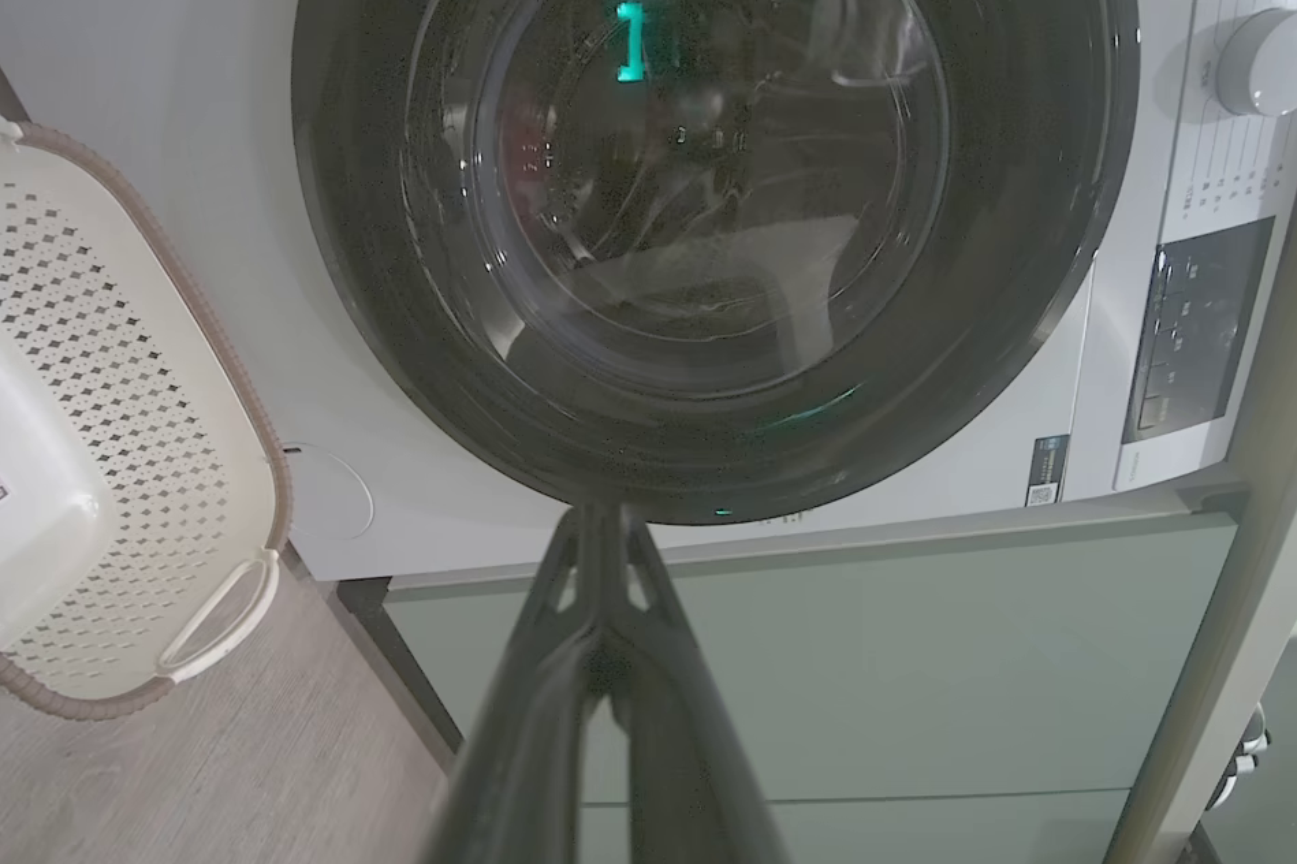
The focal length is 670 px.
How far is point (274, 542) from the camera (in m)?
0.478
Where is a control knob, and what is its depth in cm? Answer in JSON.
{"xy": [1273, 60], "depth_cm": 35.4}
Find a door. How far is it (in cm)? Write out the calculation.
Pixel: (364, 245)
Opposite edges: (323, 247), (1098, 247)
Size in the image = 1098 - 323 = 775 px
Physical size ≈ 48.9 cm
Distance = focal length × physical size / size in the image = 670 × 48.9 / 775 = 42.3 cm
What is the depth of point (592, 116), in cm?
44.6
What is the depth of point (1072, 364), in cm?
46.9
